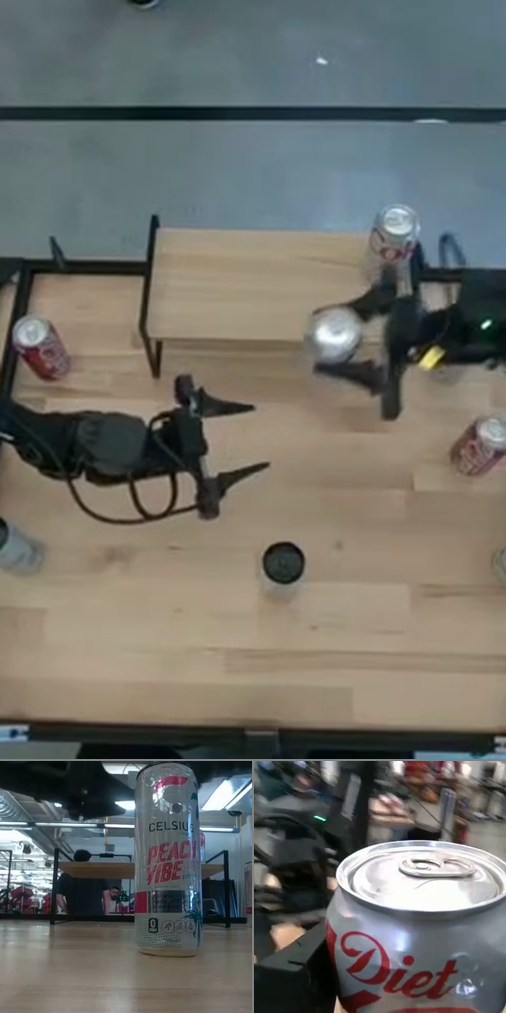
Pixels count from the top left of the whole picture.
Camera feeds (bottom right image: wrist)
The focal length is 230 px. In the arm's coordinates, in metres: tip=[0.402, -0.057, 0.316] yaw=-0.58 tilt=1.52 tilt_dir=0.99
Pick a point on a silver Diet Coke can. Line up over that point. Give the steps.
Silver Diet Coke can: pixel (422, 921)
Going straight down, the gripper lands at: (411, 924)
Gap right in the picture ≈ -0.004 m
Gap up in the picture ≈ -0.042 m
Picture right, in the arm's axes = (cos(yaw), sin(yaw)) = (cos(-0.58), sin(-0.58)) = (0.836, -0.548)
Picture up, in the arm's axes = (-sin(yaw), cos(yaw)) = (0.548, 0.836)
Move = gap right * picture right + gap up * picture up = -0.004 * (0.836, -0.548) + (-0.042) * (0.548, 0.836) = (-0.026, -0.033) m
Goal = tip + move = (0.402, -0.057) + (-0.026, -0.033) = (0.376, -0.090) m
Distance to move = sqrt((-0.026)^2 + (-0.033)^2) = 0.042 m
Lined up before the move (within 0.02 m)? 0.042 >= 0.02, so no
